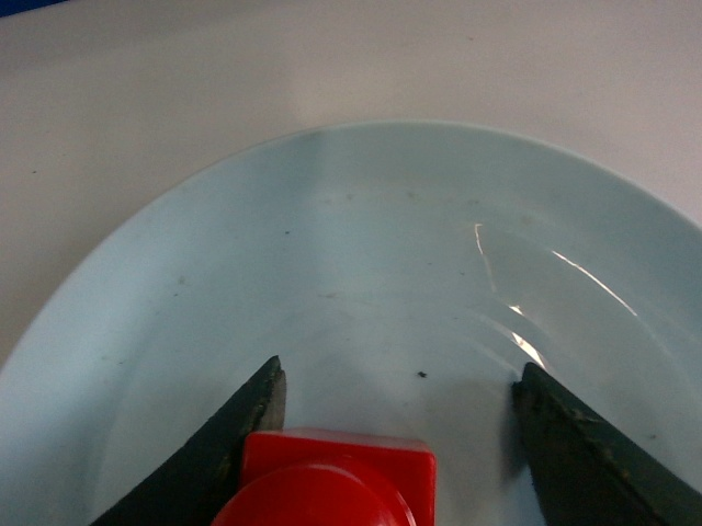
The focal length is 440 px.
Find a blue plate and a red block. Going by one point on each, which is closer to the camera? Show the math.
Blue plate: at (361, 219), depth ≈ 11.8 cm
Red block: at (329, 482), depth ≈ 5.8 cm
Compare the depths: 5.8 < 11.8
Closer to the camera: red block
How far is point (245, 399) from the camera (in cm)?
8.2
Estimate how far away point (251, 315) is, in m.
0.113
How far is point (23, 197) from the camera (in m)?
0.137
